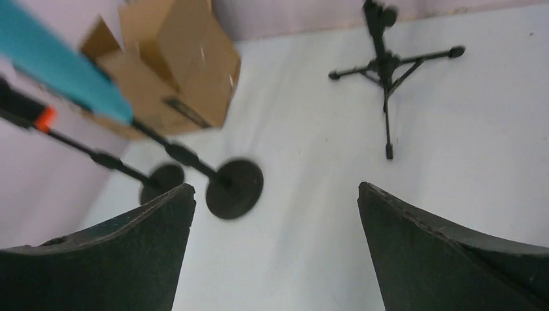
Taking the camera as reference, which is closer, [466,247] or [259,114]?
[466,247]

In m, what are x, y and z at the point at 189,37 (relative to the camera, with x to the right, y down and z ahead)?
(-0.143, -0.199, 0.473)

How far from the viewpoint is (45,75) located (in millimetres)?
194

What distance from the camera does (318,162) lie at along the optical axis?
0.43 m

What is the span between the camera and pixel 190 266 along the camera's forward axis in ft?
1.46

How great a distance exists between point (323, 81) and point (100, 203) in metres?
0.57

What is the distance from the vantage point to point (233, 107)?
586 mm

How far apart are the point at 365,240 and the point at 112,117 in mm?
311

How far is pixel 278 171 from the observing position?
454 millimetres

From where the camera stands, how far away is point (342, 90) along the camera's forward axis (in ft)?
1.55

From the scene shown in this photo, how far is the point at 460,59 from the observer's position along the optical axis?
398 mm

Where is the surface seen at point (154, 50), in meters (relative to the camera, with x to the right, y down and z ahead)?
(-0.178, -0.155, 0.415)

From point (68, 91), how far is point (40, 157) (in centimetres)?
54.1

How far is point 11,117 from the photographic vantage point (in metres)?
0.35

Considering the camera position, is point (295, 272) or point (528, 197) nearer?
point (528, 197)

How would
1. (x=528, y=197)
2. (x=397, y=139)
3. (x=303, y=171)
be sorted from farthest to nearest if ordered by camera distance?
(x=303, y=171) → (x=397, y=139) → (x=528, y=197)

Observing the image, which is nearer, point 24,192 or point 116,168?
point 116,168

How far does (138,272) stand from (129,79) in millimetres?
439

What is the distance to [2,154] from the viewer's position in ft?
1.86

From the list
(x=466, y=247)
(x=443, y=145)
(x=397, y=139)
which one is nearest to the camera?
(x=466, y=247)

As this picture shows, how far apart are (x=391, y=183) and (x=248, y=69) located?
0.41 metres

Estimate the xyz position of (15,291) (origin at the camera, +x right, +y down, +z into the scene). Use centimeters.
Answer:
(-4.8, 2.5, 5.2)

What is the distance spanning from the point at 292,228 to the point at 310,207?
0.04 metres
